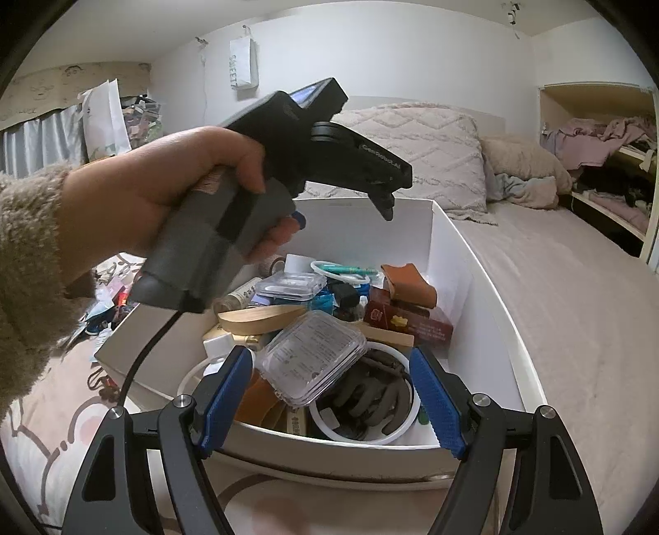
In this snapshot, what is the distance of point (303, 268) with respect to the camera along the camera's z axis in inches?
13.25

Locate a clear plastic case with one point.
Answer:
(313, 358)

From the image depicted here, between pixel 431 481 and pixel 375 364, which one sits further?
pixel 375 364

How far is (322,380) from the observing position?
15.9 centimetres

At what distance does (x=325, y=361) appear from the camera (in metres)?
0.172

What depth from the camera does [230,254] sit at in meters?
0.123

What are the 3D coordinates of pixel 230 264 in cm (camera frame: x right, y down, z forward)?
(-5.2, -1.0, 12.4)

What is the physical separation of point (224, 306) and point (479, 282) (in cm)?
24.6

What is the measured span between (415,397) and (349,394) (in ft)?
0.157

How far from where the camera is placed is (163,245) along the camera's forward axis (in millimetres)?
96

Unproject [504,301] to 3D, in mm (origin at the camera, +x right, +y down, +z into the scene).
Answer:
(257, 26, 315)

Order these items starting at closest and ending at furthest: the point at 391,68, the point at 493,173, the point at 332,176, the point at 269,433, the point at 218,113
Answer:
the point at 269,433 < the point at 332,176 < the point at 493,173 < the point at 391,68 < the point at 218,113

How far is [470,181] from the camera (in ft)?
2.030

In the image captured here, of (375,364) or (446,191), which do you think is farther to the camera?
(446,191)

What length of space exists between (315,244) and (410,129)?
1.811 ft

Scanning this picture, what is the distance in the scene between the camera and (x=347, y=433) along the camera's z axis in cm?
16.5

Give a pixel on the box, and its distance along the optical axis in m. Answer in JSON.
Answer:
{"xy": [453, 247], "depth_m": 0.235}

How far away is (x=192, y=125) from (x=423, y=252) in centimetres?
143.8

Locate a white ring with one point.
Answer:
(406, 424)

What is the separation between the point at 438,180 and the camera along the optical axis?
62.7cm
